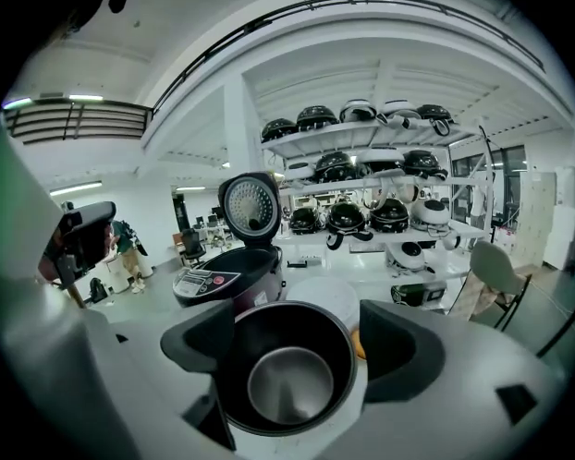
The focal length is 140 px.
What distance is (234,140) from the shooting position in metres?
1.046

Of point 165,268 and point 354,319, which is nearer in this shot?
point 354,319

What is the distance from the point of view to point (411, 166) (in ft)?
2.496

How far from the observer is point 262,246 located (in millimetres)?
565

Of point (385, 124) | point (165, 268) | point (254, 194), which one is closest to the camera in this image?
point (254, 194)

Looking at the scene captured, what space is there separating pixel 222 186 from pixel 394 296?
1878 mm

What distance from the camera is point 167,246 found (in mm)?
3418

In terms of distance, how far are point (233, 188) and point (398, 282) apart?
138.4 centimetres

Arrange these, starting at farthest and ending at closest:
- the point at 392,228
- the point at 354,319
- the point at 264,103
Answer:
the point at 264,103, the point at 392,228, the point at 354,319

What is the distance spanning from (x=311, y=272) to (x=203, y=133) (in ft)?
9.910

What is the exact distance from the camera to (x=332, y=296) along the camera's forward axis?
18.28 inches

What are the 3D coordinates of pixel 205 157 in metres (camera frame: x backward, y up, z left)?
(-3.265, 1.962, 2.217)

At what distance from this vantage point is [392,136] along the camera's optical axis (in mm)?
962

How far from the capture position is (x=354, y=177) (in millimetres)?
989

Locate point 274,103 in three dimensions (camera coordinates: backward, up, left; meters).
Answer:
(-1.733, 1.942, 0.222)

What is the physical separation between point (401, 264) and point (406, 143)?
1273mm

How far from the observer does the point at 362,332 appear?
0.234 feet

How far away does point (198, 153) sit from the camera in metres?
2.932

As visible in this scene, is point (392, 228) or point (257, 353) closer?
point (257, 353)

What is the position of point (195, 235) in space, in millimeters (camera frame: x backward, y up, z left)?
(-3729, -141, 2713)

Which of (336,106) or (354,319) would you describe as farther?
(336,106)

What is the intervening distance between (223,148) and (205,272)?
3.689m

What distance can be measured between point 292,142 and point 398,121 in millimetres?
835
